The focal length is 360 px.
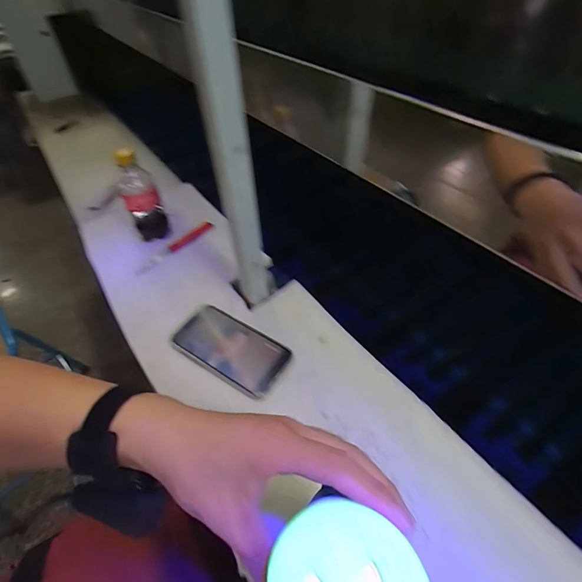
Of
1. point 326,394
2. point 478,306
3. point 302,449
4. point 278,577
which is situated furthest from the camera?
point 478,306

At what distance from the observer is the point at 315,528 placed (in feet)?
0.608

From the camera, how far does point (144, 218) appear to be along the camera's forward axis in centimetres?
62.1

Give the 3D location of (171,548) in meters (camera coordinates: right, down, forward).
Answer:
(-0.172, 0.370, 0.515)

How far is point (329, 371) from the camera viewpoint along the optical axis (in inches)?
17.94

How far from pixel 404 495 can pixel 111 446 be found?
284 mm

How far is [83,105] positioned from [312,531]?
4.564ft

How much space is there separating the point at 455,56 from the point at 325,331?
14.43 inches

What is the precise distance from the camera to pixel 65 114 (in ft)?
3.851

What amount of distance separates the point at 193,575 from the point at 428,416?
400mm

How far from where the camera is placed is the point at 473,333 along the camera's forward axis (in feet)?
1.875

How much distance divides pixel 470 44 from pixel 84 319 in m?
1.748

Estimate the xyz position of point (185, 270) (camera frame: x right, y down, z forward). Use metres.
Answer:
(-0.179, -0.036, 0.609)

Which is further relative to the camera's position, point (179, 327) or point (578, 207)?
point (179, 327)

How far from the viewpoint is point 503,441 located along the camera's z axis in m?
0.448

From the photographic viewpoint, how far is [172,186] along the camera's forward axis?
80.6 cm

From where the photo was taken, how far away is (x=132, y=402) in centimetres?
25.6

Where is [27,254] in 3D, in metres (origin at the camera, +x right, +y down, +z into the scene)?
(-1.383, -0.190, 1.879)

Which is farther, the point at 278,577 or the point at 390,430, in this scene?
the point at 390,430

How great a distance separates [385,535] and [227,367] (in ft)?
1.021

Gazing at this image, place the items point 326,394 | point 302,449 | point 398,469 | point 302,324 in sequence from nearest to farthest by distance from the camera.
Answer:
point 302,449 → point 398,469 → point 326,394 → point 302,324

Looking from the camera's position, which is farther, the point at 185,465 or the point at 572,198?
the point at 572,198

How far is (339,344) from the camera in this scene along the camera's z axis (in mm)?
476
